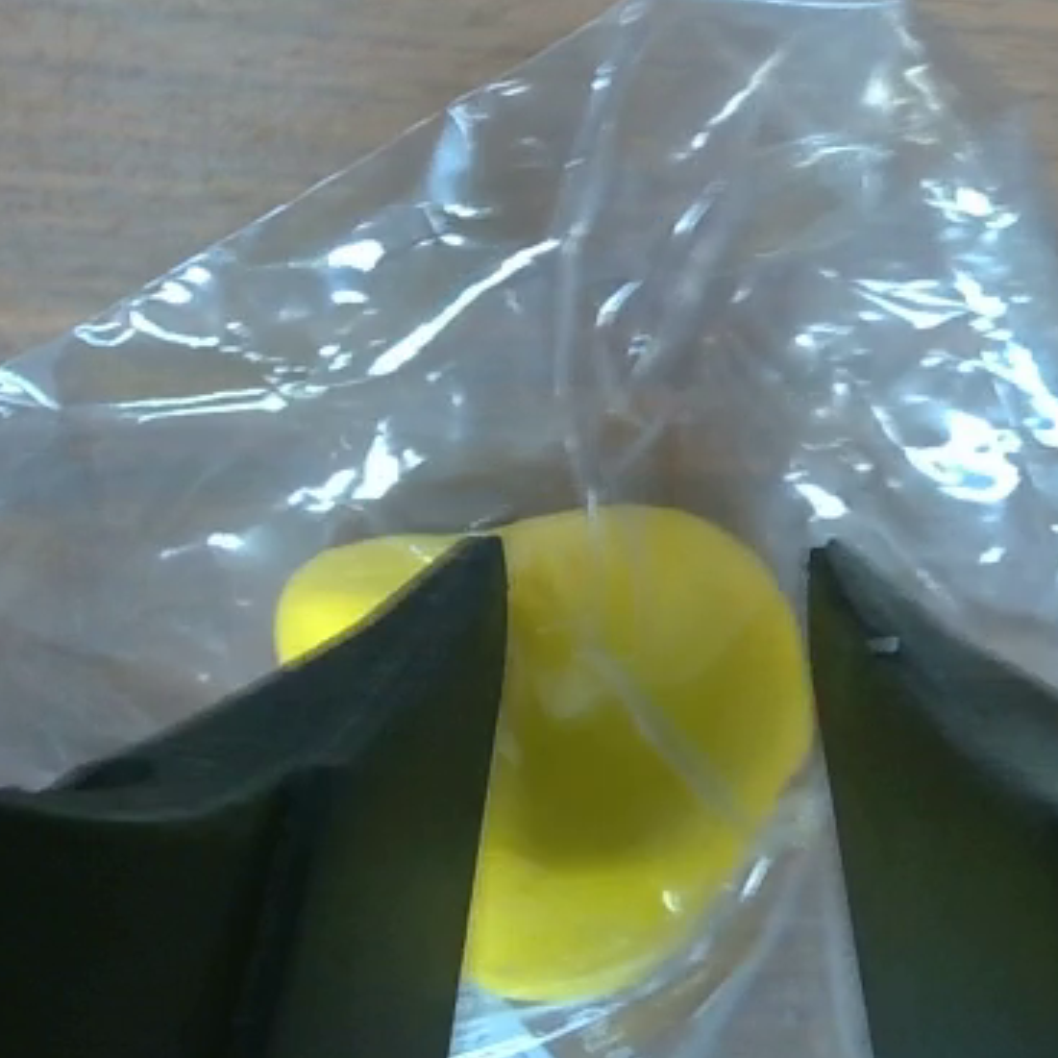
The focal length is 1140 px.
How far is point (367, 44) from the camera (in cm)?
18.4
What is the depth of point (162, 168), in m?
0.19
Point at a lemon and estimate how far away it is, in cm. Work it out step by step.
Location: (641, 785)
Opposite edges: (627, 987), (667, 508)
Span in pixels = sqrt((667 - 627)**2 + (987 - 508)**2) = 481 px
True span ~ 7.7 cm
Distance = focal length * true span / span in pixels = 1140 * 7.7 / 481 = 18.2 cm
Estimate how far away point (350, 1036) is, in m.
0.08
